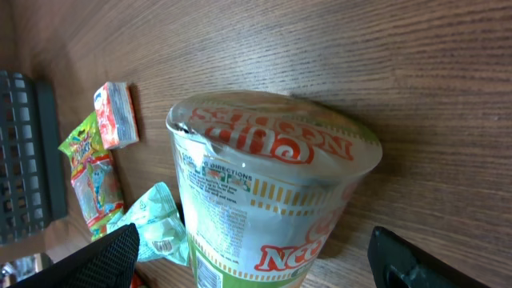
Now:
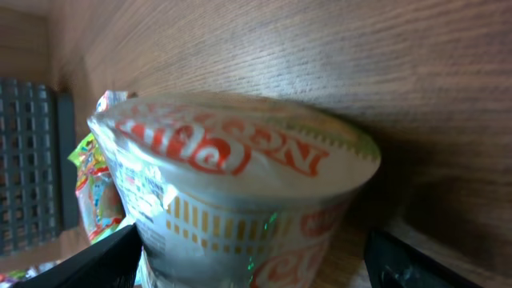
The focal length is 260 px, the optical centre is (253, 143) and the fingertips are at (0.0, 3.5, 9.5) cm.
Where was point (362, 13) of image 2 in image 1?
[354, 25]
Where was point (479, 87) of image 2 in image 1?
[437, 86]
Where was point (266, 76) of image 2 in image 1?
[272, 72]
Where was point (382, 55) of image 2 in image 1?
[370, 59]
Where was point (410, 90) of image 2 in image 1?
[390, 87]
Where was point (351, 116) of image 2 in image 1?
[345, 106]
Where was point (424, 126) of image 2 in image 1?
[400, 114]
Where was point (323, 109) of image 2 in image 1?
[323, 101]
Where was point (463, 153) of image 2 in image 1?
[426, 132]
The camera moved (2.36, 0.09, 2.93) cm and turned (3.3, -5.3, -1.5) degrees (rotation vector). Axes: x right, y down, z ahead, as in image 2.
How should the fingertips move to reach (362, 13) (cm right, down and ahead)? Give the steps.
Match in image 1: (354, 25)
Lens distortion: small
Without the rotation = (354, 25) rotated by (-3.3, 5.3, 1.5) degrees = (383, 41)
Disparity in y = 41 - 13 = 28 px
Pixels from centre = 41 - 143 = -102 px
Depth = (focal length × move down - pixels from centre × move ahead) / disparity = (260 × 0.09 - (-102) × 2.93) / 28 = (23.4 - (-298.86)) / 28 = 322.26 / 28 = 11.5 cm
Right of the camera = (x - centre x) × depth / focal length = (362 - 253) × 11.5 / 260 = 4.8 cm
Down from the camera = (y - centre y) × depth / focal length = (13 - 143) × 11.5 / 260 = -5.8 cm
From the fingertips = (right, down, depth) - fingertips = (4.8, -5.8, 11.5) - (0.0, 3.5, 9.5) = (4.8, -9.3, 2.0) cm
Is that point where the fingertips would close? no
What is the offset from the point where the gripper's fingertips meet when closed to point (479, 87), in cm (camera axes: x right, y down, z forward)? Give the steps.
Match in image 1: (437, 86)
Lens distortion: small
Without the rotation = (437, 86) rotated by (-3.3, 5.3, 1.5) degrees = (475, 103)
Disparity in y = 103 - 87 = 16 px
Pixels from centre = 103 - 143 = -40 px
Depth = (focal length × move down - pixels from centre × move ahead) / disparity = (260 × 0.09 - (-40) × 2.93) / 16 = (23.4 - (-117.2)) / 16 = 140.6 / 16 = 8.8 cm
Right of the camera = (x - centre x) × depth / focal length = (479 - 253) × 8.8 / 260 = 7.6 cm
Down from the camera = (y - centre y) × depth / focal length = (87 - 143) × 8.8 / 260 = -1.9 cm
From the fingertips = (right, down, depth) - fingertips = (7.6, -1.9, 8.8) - (0.0, 3.5, 9.5) = (7.6, -5.4, -0.7) cm
Is that point where the fingertips would close? no
